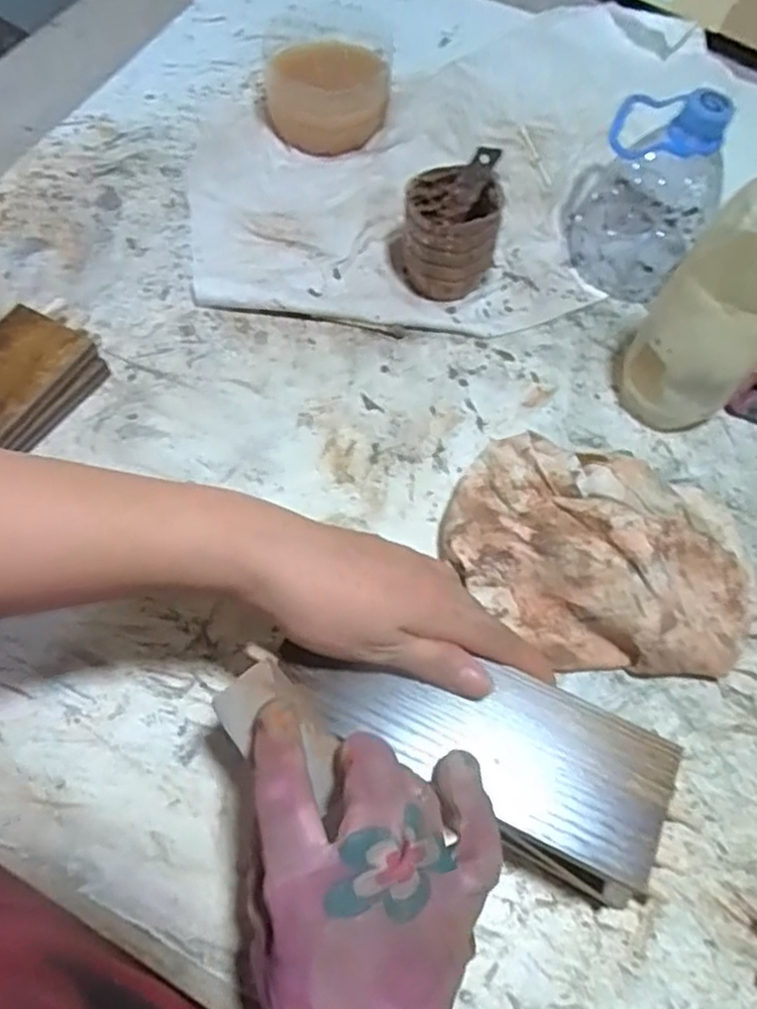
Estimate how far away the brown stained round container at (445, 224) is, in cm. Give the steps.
Opposite edges: (479, 147), (448, 301)
True size ~ 11.5 cm
Size in the image = sqrt((479 - 448)**2 + (301 - 147)**2) = 157 px
Focal length ~ 710 px
Depth = focal length * true size / size in the image = 710 * 11.5 / 157 = 52.0 cm
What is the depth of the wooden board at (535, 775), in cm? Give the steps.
Opposite edges: (281, 645), (660, 835)
True size ~ 19.1 cm
Size in the image = sqrt((660 - 281)**2 + (835 - 645)**2) = 424 px
Depth = focal length * true size / size in the image = 710 * 19.1 / 424 = 32.0 cm
